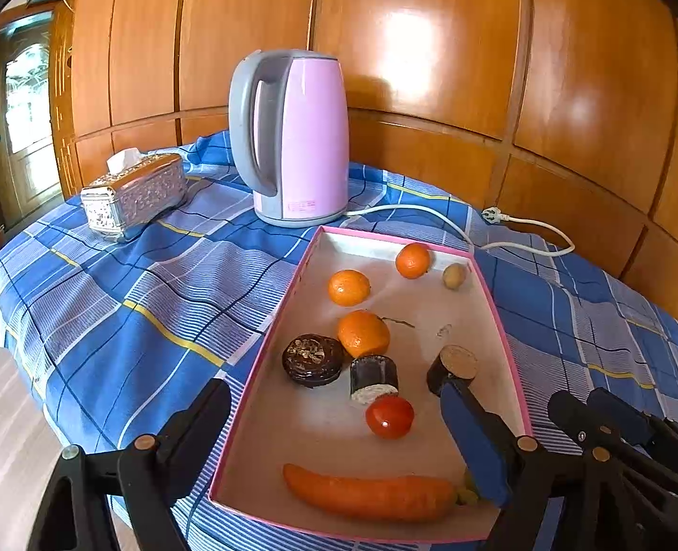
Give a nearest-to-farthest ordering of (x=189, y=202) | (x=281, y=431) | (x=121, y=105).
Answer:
1. (x=281, y=431)
2. (x=189, y=202)
3. (x=121, y=105)

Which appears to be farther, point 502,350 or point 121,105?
point 121,105

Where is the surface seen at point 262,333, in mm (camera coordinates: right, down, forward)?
(-65, 49, 238)

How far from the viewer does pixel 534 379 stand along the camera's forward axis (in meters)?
0.221

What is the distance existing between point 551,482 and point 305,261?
0.267 metres

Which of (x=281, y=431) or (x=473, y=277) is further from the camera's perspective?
(x=473, y=277)

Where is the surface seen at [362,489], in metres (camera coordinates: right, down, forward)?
(0.013, 0.109, 0.120)

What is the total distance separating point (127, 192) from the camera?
34.1 centimetres

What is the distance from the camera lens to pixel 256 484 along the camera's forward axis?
5.27 inches

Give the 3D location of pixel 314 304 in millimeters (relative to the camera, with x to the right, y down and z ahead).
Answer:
(-22, 27, 269)

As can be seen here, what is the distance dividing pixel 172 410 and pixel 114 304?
172 millimetres

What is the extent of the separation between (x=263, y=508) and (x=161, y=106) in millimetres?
889

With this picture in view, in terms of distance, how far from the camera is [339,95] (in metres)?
0.337

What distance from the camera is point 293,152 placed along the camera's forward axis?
33.9 cm

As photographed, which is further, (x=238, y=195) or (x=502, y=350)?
(x=238, y=195)

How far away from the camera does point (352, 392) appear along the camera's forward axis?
0.592 ft

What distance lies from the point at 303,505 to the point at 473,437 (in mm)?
113

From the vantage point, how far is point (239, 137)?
11.01 inches

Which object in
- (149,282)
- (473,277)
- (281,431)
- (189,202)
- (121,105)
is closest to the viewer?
(281,431)

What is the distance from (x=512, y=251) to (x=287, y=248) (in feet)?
1.143

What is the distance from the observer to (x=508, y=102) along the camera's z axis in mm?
389

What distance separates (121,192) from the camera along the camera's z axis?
332 mm

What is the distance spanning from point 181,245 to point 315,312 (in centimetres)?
23.1
